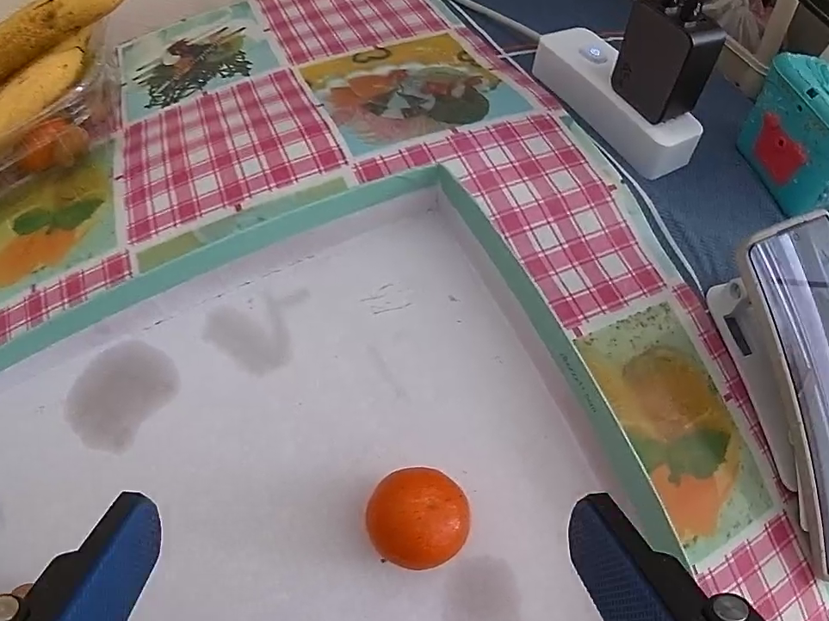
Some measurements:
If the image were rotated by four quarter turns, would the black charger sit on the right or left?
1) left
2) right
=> 2) right
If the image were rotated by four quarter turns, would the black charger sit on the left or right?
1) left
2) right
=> 2) right
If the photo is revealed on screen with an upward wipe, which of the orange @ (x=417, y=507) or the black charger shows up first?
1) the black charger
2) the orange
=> 2) the orange
